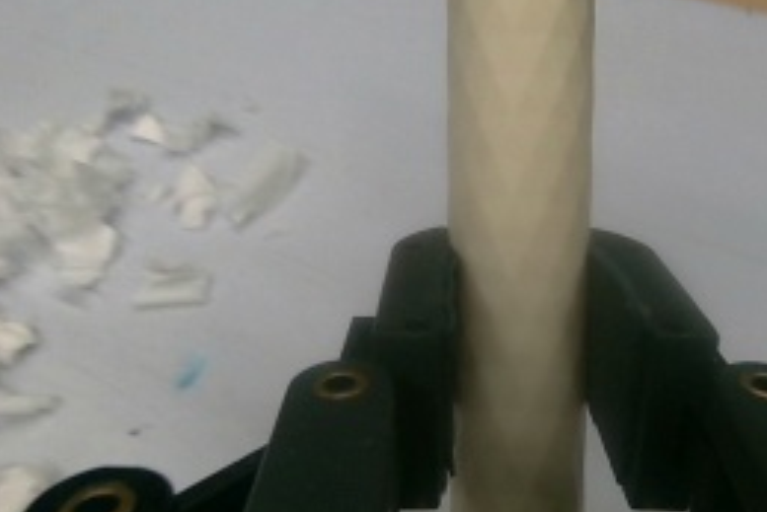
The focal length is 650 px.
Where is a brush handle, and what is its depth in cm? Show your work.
Pixel: (522, 176)
Edge pixels: (463, 266), (581, 266)
Size in the image = 581 - 463 = 118 px
Actual size ~ 1.7 cm
Depth = focal length * actual size / size in the image = 650 * 1.7 / 118 = 9.4 cm
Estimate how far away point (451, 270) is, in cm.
9.2
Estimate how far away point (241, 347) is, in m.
0.21
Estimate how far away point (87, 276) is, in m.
0.23
